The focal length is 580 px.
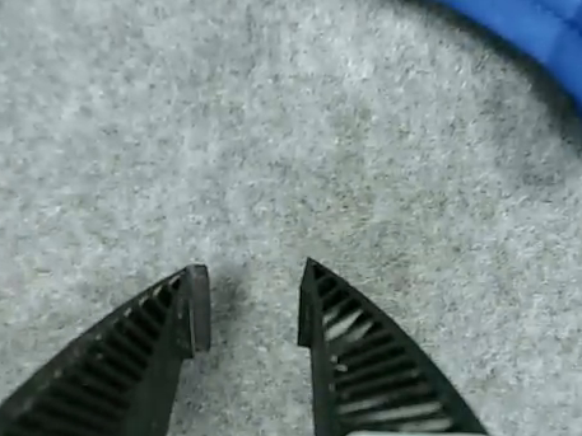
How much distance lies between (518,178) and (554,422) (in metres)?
0.08

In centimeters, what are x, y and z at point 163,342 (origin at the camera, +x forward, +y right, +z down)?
(10.4, -2.3, 2.2)

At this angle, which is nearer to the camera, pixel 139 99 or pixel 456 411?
pixel 456 411

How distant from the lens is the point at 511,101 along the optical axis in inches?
5.78

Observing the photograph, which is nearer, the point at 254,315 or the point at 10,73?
the point at 10,73

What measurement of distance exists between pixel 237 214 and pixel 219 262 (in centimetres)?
1.3

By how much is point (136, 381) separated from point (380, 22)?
9.2 centimetres

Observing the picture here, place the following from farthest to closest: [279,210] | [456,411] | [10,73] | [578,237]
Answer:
[578,237] > [279,210] > [10,73] > [456,411]

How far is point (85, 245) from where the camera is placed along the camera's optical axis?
0.418 feet

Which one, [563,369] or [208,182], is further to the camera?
[563,369]

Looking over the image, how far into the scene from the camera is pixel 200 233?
0.439 feet

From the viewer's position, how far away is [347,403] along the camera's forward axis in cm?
8.9

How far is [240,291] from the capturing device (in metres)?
0.14

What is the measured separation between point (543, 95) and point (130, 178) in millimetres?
102

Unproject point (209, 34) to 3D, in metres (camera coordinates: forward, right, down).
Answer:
(0.121, -0.017, -0.039)

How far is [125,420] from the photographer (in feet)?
0.28

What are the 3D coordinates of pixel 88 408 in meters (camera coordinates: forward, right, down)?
(0.086, -0.030, 0.029)

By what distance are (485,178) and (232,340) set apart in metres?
0.07

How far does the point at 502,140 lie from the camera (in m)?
0.15

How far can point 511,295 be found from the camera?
0.16 m

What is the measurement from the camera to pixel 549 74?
0.15 meters

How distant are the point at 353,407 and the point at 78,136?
7.8 centimetres

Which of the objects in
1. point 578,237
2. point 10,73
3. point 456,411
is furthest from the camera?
point 578,237
